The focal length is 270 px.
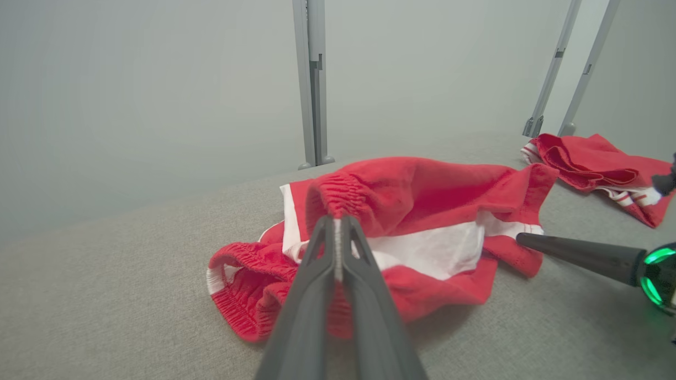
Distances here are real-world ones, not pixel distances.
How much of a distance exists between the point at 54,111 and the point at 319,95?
507 mm

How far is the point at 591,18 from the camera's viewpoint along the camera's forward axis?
91.1 cm

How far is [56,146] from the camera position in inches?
18.64

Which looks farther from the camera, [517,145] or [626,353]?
[517,145]

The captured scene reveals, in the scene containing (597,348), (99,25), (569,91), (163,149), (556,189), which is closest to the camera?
(597,348)

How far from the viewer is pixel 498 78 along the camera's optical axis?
3.086ft

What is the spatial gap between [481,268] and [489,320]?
40 millimetres

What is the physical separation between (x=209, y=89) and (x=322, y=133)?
28.9 cm

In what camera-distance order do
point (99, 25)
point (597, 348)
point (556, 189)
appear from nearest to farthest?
point (597, 348) → point (556, 189) → point (99, 25)

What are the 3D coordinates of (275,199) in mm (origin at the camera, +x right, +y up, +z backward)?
(-78, -12, -340)

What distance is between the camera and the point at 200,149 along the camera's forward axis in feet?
1.961

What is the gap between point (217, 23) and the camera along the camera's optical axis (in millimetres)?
518

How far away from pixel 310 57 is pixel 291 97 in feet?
0.329

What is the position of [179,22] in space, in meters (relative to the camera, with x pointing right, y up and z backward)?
(-0.282, 0.298, -0.488)

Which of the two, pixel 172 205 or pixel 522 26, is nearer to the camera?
pixel 172 205

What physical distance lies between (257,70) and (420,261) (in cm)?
55.2

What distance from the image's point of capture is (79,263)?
250 mm

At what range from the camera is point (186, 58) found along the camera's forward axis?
517 mm

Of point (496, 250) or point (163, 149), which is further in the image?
point (163, 149)

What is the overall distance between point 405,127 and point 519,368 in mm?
764

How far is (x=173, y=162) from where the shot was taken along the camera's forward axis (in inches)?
22.86

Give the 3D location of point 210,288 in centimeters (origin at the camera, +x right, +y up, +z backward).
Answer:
(-9.1, -7.0, -19.0)

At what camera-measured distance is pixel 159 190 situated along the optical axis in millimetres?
590
